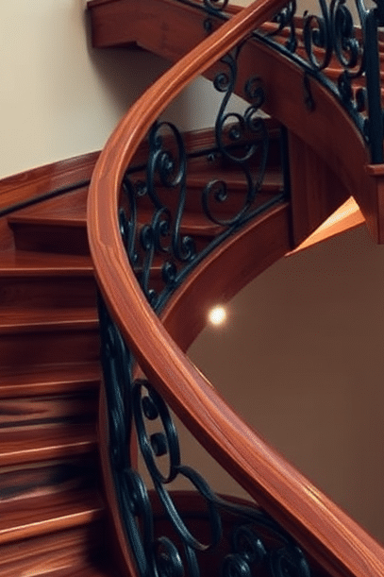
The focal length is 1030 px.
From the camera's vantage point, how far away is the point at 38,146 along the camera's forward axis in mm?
4811

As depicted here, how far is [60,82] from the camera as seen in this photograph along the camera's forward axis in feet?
16.1

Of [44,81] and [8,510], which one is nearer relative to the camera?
[8,510]

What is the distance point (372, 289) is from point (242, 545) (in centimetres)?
372

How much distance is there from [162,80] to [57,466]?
3.88ft

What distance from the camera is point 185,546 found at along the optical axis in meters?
2.39

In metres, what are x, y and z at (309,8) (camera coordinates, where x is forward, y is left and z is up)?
(5.73, -0.67, 1.59)

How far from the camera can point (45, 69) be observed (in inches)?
191

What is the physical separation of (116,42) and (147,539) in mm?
2874

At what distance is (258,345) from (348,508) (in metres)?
1.08

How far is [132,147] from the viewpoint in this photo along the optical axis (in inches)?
116

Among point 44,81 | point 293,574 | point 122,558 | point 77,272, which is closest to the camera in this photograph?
point 293,574

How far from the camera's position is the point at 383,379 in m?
5.84

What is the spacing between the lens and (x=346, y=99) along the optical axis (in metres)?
3.33

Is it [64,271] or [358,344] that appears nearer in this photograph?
[64,271]

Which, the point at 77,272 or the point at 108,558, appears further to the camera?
the point at 77,272

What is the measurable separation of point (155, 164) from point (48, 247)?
1155 millimetres

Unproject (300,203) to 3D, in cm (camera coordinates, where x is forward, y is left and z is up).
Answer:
(390, -41, 32)

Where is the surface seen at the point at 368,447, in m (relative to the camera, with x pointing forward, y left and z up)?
(5.96, -1.01, -0.90)

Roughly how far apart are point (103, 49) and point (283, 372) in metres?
2.15

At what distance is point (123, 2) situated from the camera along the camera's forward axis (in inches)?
189

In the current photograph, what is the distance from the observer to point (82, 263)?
405 cm

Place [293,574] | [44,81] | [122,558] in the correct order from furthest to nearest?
[44,81] → [122,558] → [293,574]
